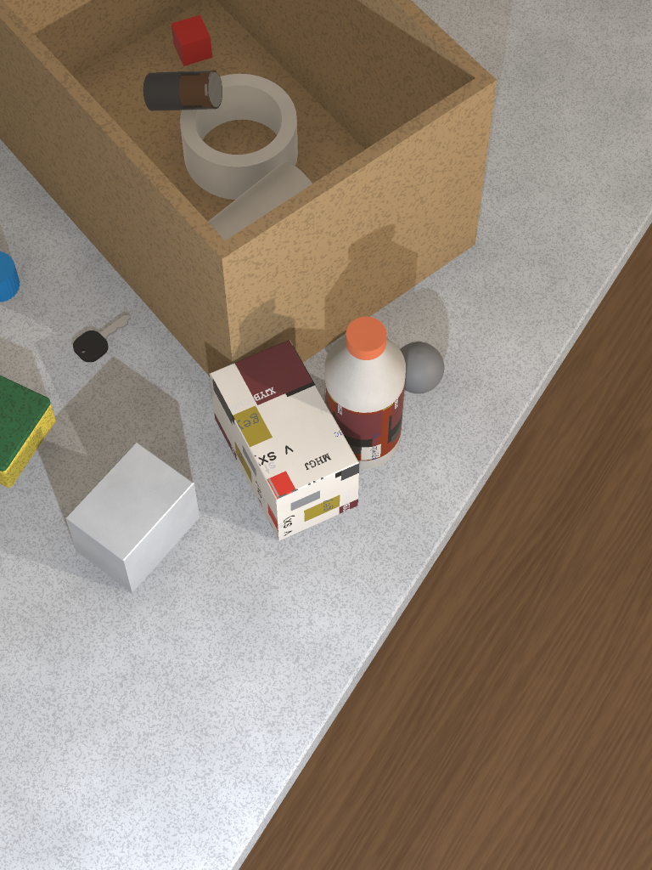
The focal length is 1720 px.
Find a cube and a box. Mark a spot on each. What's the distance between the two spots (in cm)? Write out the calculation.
Cube: pixel (192, 40), depth ≈ 156.2 cm
Box: pixel (133, 516), depth ≈ 130.3 cm
Difference across the image ≈ 42.2 cm
Depth difference = 156.2 − 130.3 = 25.9 cm
Distance = √(difference across the image² + depth difference²) = √(42.2² + 25.9²) = 49.5 cm
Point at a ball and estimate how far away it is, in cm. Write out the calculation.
Location: (422, 367)
Edges: (420, 342), (425, 392)
Apparent size = √((425 − 420)² + (392 − 342)²) = 50 px
Real size ≈ 4.1 cm
Depth = focal length × real size ÷ apparent size = 1720 × 4.1 ÷ 50 = 141.0 cm
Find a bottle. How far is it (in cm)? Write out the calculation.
Location: (367, 391)
Edges: (325, 392), (403, 392)
Apparent size = 403 − 325 = 78 px
Real size ≈ 6.0 cm
Depth = focal length × real size ÷ apparent size = 1720 × 6.0 ÷ 78 = 132.3 cm
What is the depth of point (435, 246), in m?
1.44
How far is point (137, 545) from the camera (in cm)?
129.3
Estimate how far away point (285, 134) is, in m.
1.49
